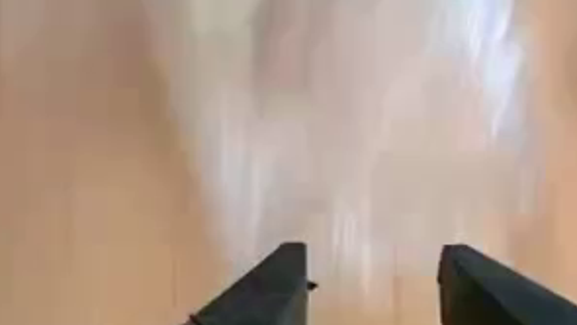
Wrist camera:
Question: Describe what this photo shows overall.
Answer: The view is very blurry and shows a tan surface with a pale, whitish, streaky area across the middle and a brighter patch toward the upper right. Two dark gripper fingers reach in from the bottom edge. It isn't clear whether the pale area is a see-through material or a reflection.

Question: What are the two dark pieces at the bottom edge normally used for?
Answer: They are normally used for grasping and holding objects.

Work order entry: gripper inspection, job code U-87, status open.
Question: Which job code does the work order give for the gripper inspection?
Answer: The job code for the gripper inspection is U-87.

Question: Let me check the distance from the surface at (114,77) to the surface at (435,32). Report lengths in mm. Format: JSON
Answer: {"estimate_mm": 126}

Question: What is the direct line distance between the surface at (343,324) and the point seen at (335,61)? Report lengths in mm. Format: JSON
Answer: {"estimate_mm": 96}

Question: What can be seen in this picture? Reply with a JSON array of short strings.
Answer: ["dark gripper fingers", "tan surface", "pale streaky area"]

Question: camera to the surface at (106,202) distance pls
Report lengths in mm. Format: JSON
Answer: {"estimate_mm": 204}

